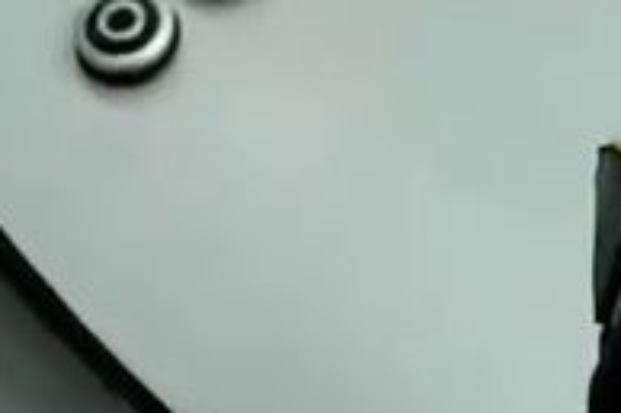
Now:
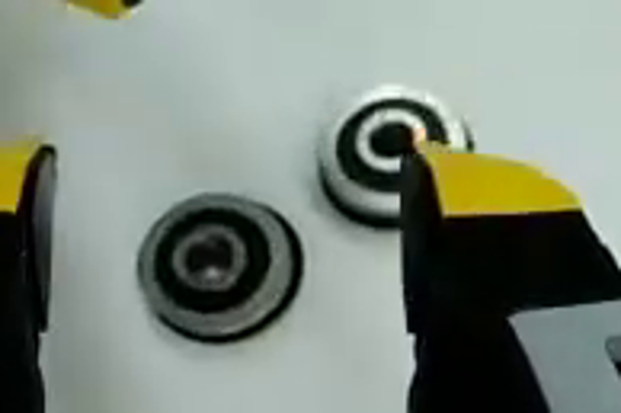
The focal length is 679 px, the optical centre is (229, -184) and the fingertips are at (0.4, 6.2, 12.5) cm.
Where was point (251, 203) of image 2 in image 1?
out of view
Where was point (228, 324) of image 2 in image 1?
[136, 63]
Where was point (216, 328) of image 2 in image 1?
[126, 67]
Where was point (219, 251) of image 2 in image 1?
[125, 18]
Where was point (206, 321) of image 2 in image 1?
[119, 62]
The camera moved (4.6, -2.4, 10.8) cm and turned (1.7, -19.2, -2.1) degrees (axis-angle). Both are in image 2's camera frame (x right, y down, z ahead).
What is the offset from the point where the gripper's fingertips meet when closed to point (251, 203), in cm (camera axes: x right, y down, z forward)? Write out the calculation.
Match in image 1: out of view, so can't triangulate
Depth by eye: about 16.0 cm
Right of the camera: about 0.6 cm
Down from the camera: about 10.3 cm
From the fingertips = (right, down, depth) - fingertips = (0.6, 10.3, 16.0) - (0.4, 6.2, 12.5) = (0.2, 4.1, 3.5) cm
If I closed now, would that point be between the fingertips? no
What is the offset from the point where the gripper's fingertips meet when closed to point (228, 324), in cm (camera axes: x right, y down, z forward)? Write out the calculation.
Match in image 1: (136, 63)
Lens distortion: too large to triangulate
Depth by eye: about 13.5 cm
Right of the camera: about 0.0 cm
Down from the camera: about 12.7 cm
From the fingertips = (right, down, depth) - fingertips = (0.0, 12.7, 13.5) - (0.4, 6.2, 12.5) = (-0.4, 6.5, 1.0) cm
If I closed now, would that point be between the fingertips? no
